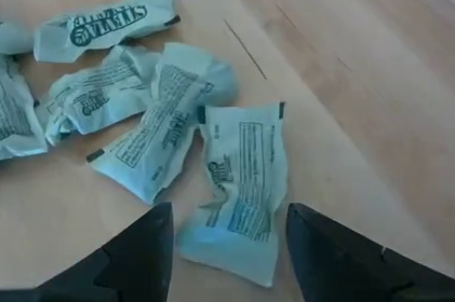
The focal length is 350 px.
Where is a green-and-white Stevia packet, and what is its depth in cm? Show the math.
Location: (92, 29)
Edges: (33, 49), (173, 3)
Size in the image = sqrt((173 - 33)^2 + (49 - 3)^2) = 147 px
Real size: about 6.0 cm
Depth = focal length * real size / size in the image = 350 * 6.0 / 147 = 14.3 cm
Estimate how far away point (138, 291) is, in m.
0.068
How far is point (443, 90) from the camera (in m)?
0.127
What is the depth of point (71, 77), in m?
0.134
